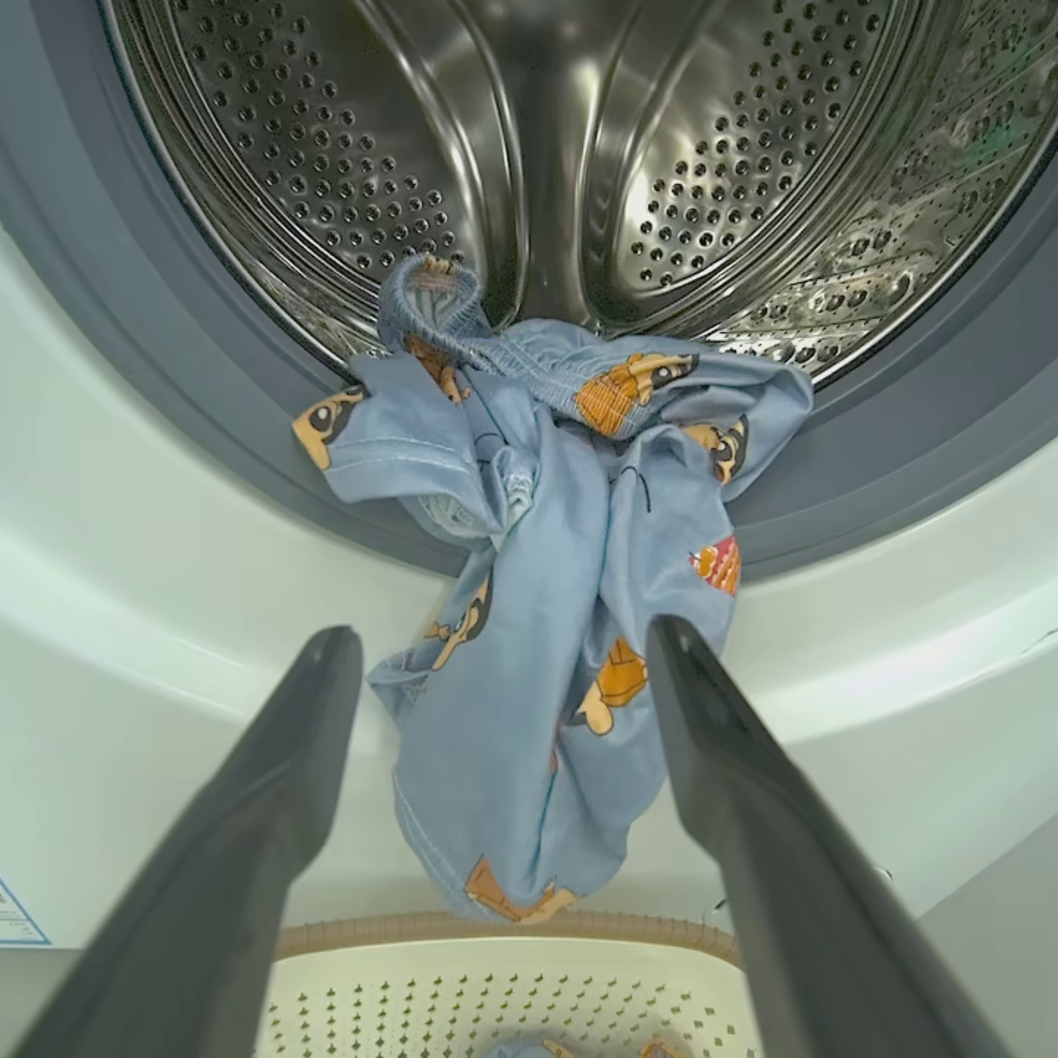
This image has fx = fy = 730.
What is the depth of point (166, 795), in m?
0.27
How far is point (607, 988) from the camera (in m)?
0.34
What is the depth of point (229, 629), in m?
0.24
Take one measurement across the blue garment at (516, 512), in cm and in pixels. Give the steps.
Actual size ~ 18.6 cm
Opposite edges: (403, 826), (583, 329)
Size in the image = sqrt((583 - 403)**2 + (826 - 329)**2) = 529 px
